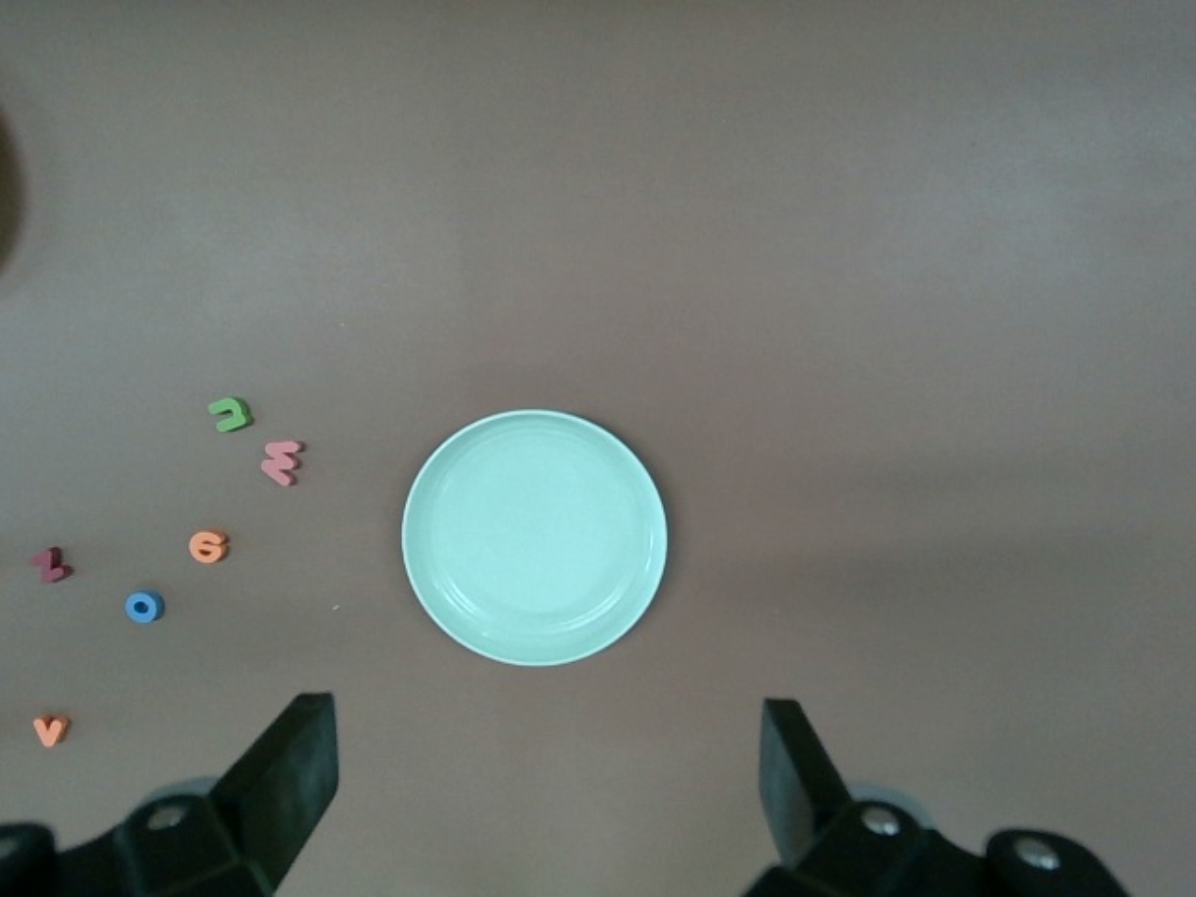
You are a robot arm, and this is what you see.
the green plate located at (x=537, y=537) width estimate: 7.8 in
